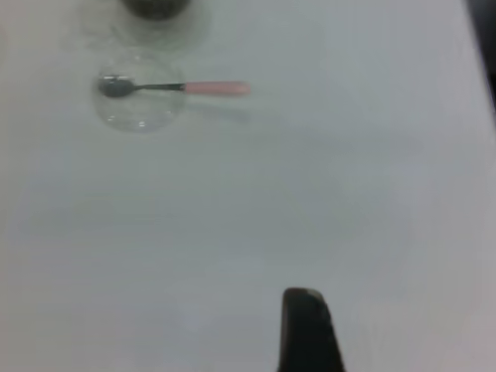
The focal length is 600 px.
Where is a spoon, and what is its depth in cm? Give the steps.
Pixel: (113, 86)
Opposite edges: (98, 86), (248, 86)
Apparent size = 248 − 98 = 150 px
Physical size ≈ 14.0 cm
Distance = focal length × physical size / apparent size = 600 × 14.0 / 150 = 56.0 cm
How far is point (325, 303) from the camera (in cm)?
46.4
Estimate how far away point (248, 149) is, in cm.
53.2
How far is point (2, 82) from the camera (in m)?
0.572
